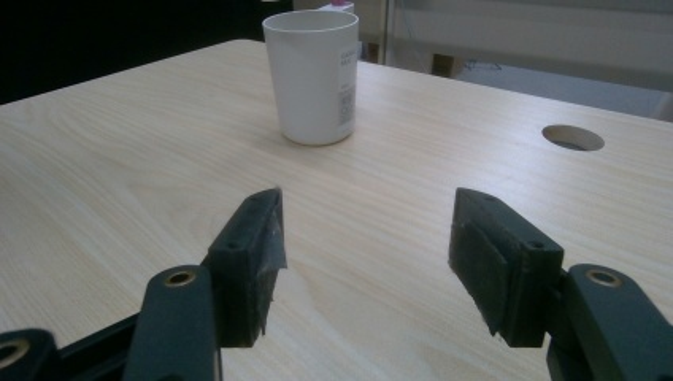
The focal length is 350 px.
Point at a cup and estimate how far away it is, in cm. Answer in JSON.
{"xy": [310, 35], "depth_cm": 24.3}
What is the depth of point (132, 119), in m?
0.360
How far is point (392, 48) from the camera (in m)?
1.647
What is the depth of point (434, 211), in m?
0.233
